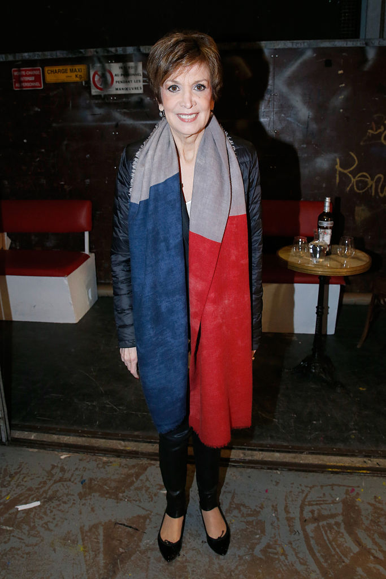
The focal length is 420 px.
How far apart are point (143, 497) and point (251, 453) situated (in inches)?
24.5

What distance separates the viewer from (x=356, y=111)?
3.77 m

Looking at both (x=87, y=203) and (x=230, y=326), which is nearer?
(x=230, y=326)

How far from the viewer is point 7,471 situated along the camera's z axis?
2178 mm

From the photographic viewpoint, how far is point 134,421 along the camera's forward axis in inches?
100

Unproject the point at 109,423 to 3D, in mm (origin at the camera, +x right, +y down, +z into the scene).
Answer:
(-499, 803, 2525)

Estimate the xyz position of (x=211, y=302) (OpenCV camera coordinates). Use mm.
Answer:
(67, 46, 1511)

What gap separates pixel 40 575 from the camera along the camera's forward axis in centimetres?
167

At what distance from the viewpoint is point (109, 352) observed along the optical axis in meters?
3.38

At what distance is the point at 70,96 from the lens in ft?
13.3

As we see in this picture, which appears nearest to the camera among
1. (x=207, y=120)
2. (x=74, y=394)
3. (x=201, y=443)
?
(x=207, y=120)

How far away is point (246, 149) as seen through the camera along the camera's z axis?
1.54 m

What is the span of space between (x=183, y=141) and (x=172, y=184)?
0.19 m

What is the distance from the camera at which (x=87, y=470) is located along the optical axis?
218cm

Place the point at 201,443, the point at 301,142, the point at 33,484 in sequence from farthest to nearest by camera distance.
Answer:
the point at 301,142
the point at 33,484
the point at 201,443

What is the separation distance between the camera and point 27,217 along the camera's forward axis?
416 centimetres

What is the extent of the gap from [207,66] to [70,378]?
91.7 inches

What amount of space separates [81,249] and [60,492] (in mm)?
2872

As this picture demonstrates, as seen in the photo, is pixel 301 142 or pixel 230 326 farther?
pixel 301 142

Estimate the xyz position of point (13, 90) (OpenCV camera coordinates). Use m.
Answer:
(-1.76, -1.95, 4.12)

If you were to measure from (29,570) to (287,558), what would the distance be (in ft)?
3.44

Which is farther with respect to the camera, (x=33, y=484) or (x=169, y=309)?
(x=33, y=484)

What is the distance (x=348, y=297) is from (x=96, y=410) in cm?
279
